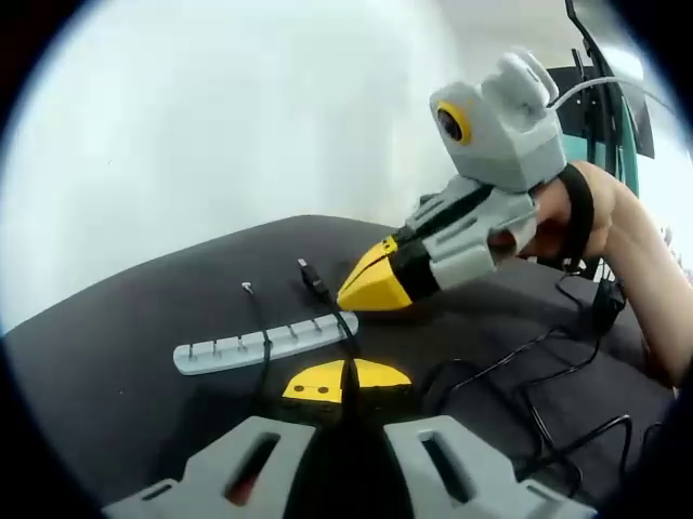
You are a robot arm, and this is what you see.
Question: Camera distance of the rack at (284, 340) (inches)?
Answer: About 5.3 inches.

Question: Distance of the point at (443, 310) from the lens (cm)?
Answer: 18.1 centimeters or so.

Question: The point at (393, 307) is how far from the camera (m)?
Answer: 0.135 meters.

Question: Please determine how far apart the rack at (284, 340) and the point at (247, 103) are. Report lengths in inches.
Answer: About 15.3 inches.

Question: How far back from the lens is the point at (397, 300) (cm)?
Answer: It's 13.2 centimeters away.

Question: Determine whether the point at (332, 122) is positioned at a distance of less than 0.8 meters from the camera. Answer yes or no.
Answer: Yes.

